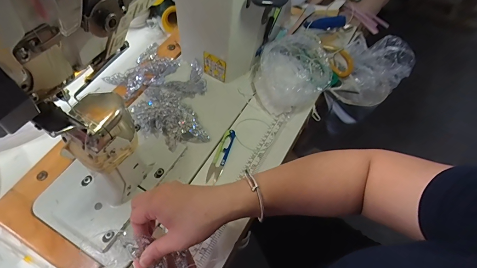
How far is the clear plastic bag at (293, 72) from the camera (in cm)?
52.7
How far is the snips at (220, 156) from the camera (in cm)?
48.1
